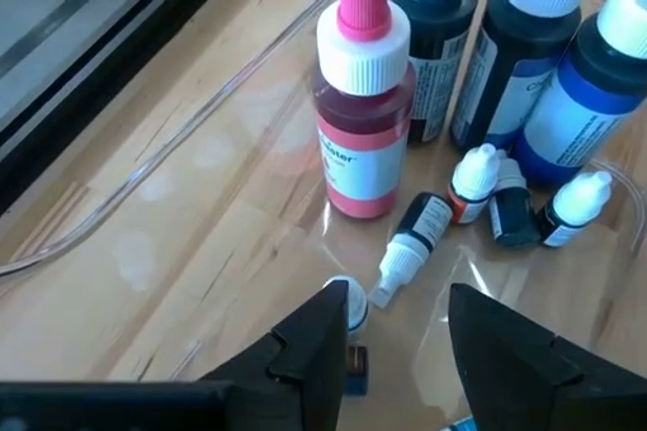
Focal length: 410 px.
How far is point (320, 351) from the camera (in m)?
0.068
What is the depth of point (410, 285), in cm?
19.1
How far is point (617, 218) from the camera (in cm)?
20.6
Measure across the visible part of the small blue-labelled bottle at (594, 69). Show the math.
Actual size ≈ 3.2 cm
Opposite edges: (570, 48), (637, 108)
Size in pixels = sqrt((637 - 570)^2 + (108 - 48)^2) = 90 px
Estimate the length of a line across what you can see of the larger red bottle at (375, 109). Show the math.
Actual size ≈ 3.1 cm
Opposite edges: (317, 109), (410, 109)
Size in pixels = 410 - 317 = 93 px
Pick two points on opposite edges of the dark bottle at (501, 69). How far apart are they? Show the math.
Actual size ≈ 3.0 cm
Opposite edges: (471, 60), (545, 83)
Size in pixels = sqrt((545 - 471)^2 + (83 - 60)^2) = 77 px
